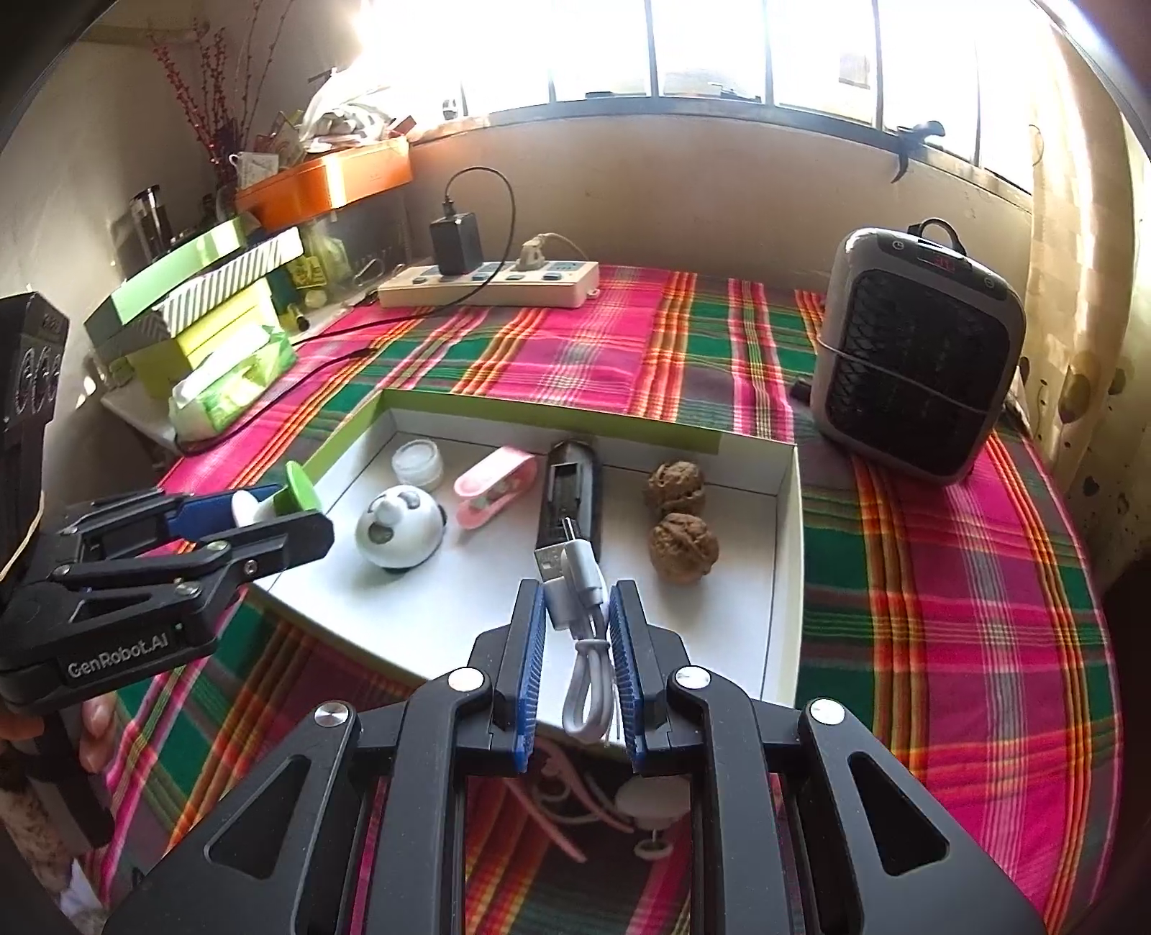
Do you think the pink clip is too wide for the gripper fingers if they open to 1 cm? Return a boolean.
Answer:
true
What displacement of the white panda-face gadget near <400, 529>, in camera-frame left/right, up/down and forward/back, would make it coincide with the black case near <572, 490>? (in cm)
Answer:
8.0 to the right / 1.8 up / 0.4 forward
